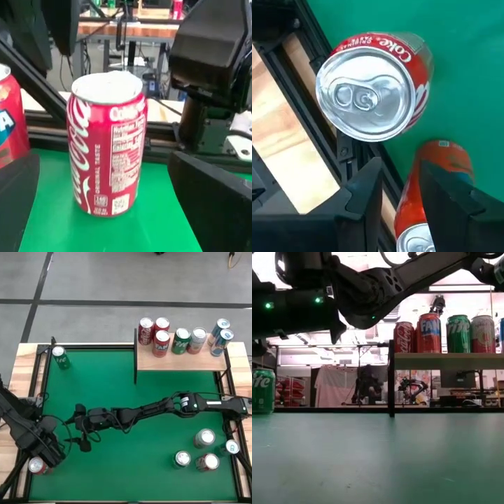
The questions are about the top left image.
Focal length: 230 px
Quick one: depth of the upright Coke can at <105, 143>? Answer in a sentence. It's roughly 165 mm from the lens.
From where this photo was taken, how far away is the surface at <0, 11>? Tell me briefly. Close to 113 mm.
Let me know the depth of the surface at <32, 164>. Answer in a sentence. It's roughly 89 mm from the lens.
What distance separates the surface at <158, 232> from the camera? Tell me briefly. Approximately 211 mm.
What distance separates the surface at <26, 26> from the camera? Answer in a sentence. The depth is 113 mm.
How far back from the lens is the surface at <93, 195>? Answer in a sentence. It's roughly 197 mm from the lens.
